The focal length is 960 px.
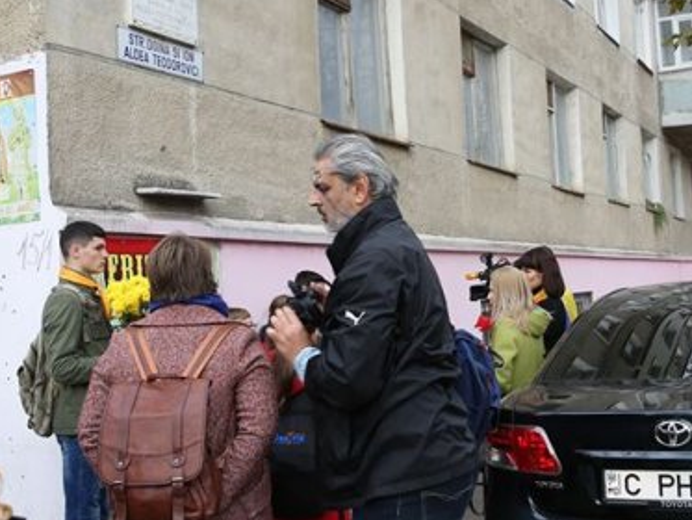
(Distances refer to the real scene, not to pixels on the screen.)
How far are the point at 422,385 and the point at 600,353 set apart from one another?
1756 mm

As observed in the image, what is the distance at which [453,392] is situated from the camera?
8.80ft

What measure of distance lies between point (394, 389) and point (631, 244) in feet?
46.7

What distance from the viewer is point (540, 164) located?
12284 millimetres

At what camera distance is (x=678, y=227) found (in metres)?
19.7

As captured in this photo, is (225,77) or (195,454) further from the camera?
(225,77)

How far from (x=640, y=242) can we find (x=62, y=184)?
1314 cm

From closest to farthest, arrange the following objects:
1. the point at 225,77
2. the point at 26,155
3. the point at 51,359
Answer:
the point at 51,359
the point at 26,155
the point at 225,77

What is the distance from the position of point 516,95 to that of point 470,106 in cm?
113

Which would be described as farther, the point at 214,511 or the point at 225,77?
the point at 225,77

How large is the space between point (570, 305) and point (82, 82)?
3183mm

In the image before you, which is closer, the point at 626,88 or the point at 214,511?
the point at 214,511

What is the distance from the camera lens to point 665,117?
18.7m

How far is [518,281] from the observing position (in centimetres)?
496

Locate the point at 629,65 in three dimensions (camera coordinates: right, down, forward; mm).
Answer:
(5068, -3473, 16724)

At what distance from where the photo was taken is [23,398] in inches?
184

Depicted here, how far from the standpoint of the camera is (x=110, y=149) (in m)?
5.55

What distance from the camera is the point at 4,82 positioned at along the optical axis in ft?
17.6

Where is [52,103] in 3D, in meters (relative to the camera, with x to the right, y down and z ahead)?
(-1.51, -0.82, 5.22)

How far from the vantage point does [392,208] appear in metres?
2.75

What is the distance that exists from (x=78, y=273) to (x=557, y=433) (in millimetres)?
2317

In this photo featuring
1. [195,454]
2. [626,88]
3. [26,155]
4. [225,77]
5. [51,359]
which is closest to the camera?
[195,454]

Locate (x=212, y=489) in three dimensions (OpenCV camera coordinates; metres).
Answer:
(-0.35, 0.60, 2.58)
